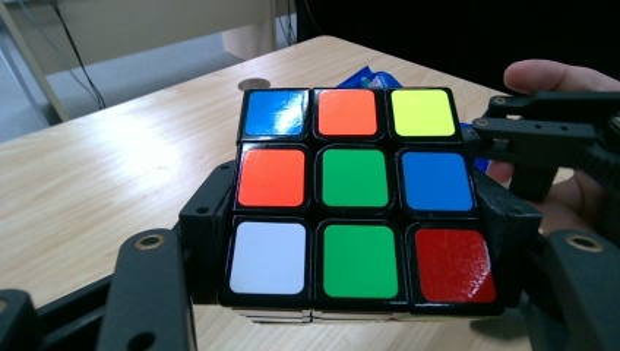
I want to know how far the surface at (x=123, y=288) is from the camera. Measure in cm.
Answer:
It's 5.6 cm away.
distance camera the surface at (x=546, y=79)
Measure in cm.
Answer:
18.9 cm from the camera.
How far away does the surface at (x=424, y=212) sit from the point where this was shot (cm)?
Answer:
Close to 8.0 cm.
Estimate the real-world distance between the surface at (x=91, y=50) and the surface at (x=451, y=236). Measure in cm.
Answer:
Approximately 163.6 cm.
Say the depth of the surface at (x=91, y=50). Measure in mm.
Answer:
Around 1305 mm.
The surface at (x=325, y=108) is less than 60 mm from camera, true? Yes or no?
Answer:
no
